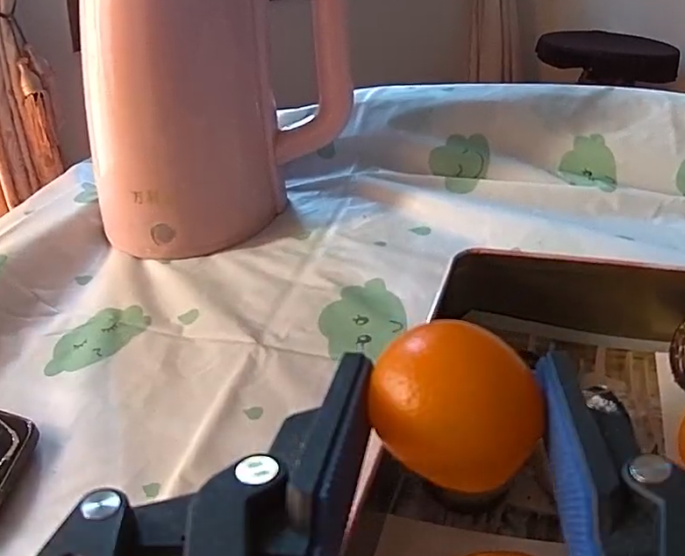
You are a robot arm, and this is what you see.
Which sits in front relative to the camera, the spot at (677,483) or the spot at (619,82)?
(A) the spot at (677,483) (B) the spot at (619,82)

A

What's the as-the-crow-flies distance from the spot at (24,217) to the spot at (619,82)?
(A) 1.989 m (B) 3.594 m

A

What's the distance to the spot at (237,389) from the camera position?
(A) 1.120 m (B) 0.514 m (C) 0.108 m (D) 0.235 m

D

i need the depth for the spot at (419,183)
(A) 0.371 m (B) 0.197 m

A

Would you say the spot at (98,135) or the spot at (18,5) is farther from the camera?
(A) the spot at (98,135) (B) the spot at (18,5)

B

What is the direct line distance between the spot at (677,483) and the spot at (18,5)?
(A) 0.504 m (B) 0.129 m (C) 0.255 m (D) 0.998 m

D

Estimate the distance from the camera to the spot at (24,217).
(A) 0.359 m (B) 0.516 m (C) 0.250 m (D) 0.174 m

A

